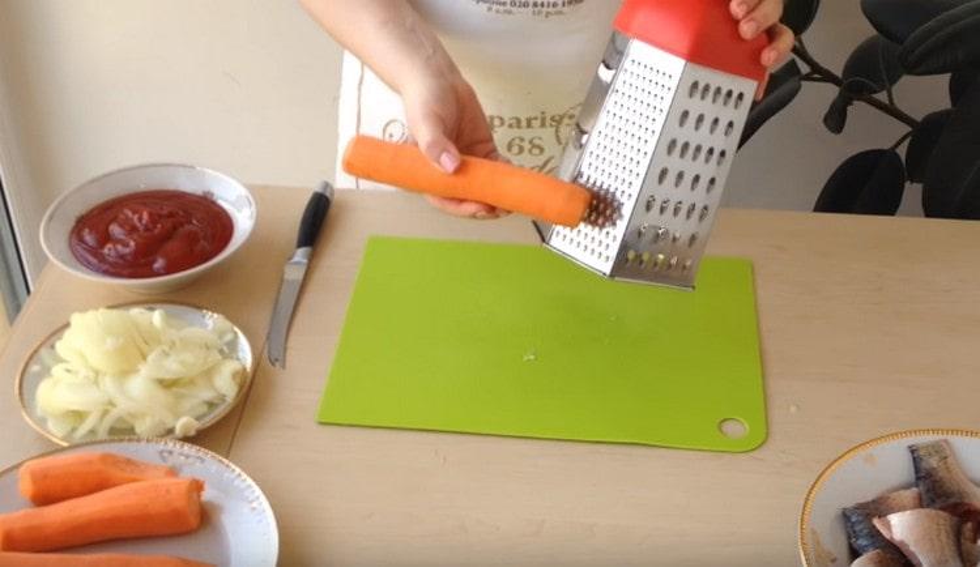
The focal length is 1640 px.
The actual length of the white plate at (50, 356) is close to 17 cm.
The estimate for the length of the peeled carrot at (468, 180) is 18 cm.
In the real world, the longest dimension of the white bowl at (145, 182) is about 17 cm.
Looking through the camera, the white bowl at (145, 182) is about 135 cm away.
The true width of the peeled carrot at (468, 180) is 3 cm.
